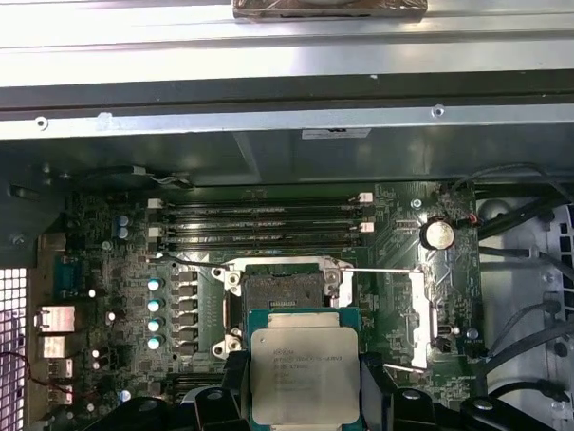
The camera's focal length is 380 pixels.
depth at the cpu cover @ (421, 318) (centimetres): 22
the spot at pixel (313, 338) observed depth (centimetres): 15
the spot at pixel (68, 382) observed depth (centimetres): 25
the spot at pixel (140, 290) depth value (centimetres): 27
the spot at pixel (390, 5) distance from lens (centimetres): 31
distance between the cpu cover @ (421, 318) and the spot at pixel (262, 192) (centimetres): 14
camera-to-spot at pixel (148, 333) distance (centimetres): 27
